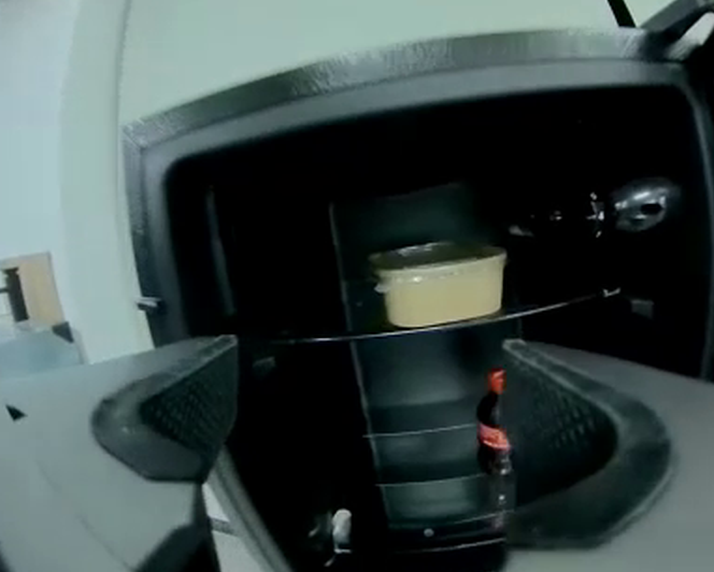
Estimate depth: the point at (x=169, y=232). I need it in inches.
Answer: It's roughly 5.6in from the lens.
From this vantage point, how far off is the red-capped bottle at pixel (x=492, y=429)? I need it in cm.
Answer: It's 32.0cm away.
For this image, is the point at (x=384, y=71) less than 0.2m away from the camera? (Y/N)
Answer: Y
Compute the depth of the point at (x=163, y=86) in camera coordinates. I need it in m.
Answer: Close to 0.655m.
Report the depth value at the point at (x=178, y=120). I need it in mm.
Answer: I'd say 124mm.
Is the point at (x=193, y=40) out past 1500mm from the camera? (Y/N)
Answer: N
